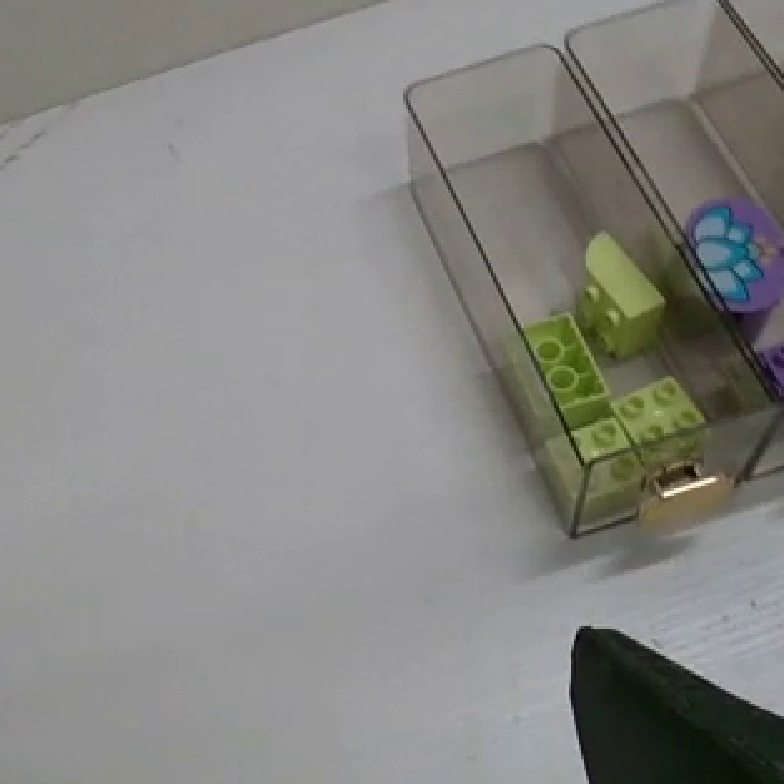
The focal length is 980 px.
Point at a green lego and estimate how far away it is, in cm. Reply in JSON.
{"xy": [622, 304], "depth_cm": 43.1}
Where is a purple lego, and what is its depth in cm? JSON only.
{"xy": [740, 246], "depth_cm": 43.3}
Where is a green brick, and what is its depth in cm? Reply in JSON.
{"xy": [579, 389], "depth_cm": 43.5}
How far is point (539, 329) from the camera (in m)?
0.443
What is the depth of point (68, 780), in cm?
40.6
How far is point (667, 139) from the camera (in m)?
0.509
